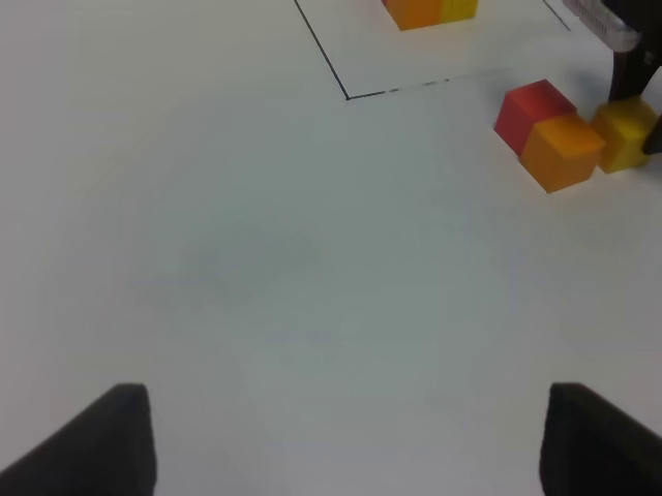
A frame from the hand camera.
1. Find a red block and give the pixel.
(531, 113)
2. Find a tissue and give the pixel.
I can't find the tissue in this picture.
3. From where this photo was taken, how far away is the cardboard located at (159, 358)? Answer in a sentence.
This photo doesn't show any cardboard.
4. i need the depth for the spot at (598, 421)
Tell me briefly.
Around 10.3 centimetres.
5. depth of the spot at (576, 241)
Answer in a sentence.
Its depth is about 44.9 centimetres.
